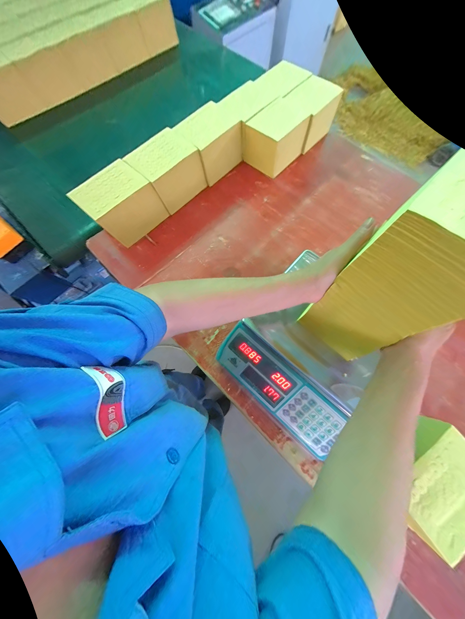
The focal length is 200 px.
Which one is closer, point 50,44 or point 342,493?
point 342,493

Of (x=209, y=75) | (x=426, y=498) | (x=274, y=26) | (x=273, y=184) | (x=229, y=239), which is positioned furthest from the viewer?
(x=274, y=26)

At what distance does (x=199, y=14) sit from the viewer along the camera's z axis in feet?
3.974

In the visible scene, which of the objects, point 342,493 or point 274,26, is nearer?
point 342,493

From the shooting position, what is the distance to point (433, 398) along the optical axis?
17.35 inches

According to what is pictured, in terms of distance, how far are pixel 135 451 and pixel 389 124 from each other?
9.852 ft

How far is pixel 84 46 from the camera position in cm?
69.9

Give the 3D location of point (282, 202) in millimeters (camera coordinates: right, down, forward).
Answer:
(154, -332, 610)

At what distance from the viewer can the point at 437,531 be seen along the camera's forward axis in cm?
29.7

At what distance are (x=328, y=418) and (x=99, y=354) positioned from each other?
0.381 meters

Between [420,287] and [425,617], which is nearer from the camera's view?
[420,287]

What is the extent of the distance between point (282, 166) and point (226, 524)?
84.2 centimetres

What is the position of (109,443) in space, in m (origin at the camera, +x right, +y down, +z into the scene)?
(-0.099, 0.109, 0.159)

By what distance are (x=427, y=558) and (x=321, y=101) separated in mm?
1099

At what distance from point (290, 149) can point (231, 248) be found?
382 millimetres

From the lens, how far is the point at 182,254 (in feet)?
1.819

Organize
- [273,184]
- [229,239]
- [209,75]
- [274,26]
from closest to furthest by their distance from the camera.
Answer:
[229,239] → [273,184] → [209,75] → [274,26]

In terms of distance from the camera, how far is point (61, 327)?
0.176m

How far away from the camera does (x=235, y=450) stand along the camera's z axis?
1248 mm

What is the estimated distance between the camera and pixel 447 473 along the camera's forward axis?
319 millimetres

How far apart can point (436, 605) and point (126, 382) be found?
0.639m

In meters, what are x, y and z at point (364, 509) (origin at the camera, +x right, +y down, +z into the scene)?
(0.141, 0.214, 0.210)

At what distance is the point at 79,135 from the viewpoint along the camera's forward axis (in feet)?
2.319
